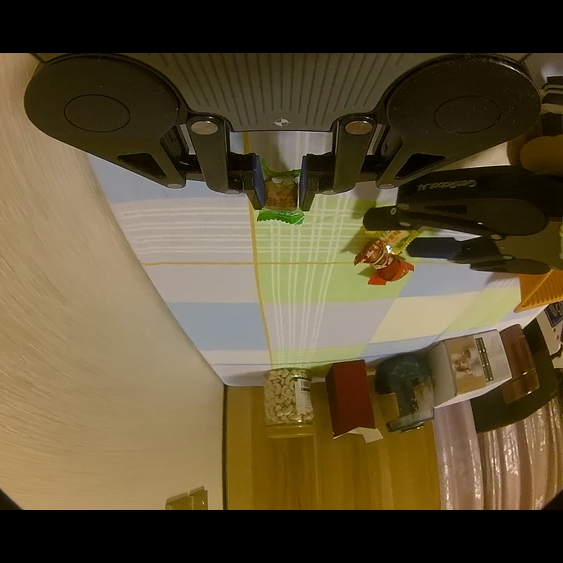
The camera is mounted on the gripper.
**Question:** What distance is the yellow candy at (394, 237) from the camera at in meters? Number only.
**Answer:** 0.217

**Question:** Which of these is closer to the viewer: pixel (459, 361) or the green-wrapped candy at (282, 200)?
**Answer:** green-wrapped candy at (282, 200)

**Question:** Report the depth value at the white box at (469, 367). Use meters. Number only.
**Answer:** 0.431

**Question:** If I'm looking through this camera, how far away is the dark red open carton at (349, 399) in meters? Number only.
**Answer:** 0.443

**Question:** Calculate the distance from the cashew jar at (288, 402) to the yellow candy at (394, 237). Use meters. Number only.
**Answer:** 0.382

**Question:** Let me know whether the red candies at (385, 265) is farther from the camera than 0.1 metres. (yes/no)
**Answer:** Yes

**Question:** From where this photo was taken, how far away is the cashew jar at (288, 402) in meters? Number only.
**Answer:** 0.455

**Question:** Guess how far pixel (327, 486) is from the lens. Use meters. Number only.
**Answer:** 0.427

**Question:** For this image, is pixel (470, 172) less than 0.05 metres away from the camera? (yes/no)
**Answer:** No

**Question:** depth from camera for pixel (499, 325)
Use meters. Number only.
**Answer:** 0.466

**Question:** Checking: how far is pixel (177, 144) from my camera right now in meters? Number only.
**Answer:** 0.072

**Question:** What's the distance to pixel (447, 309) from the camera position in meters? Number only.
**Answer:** 0.368

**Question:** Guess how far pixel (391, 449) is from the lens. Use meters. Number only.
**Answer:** 0.470

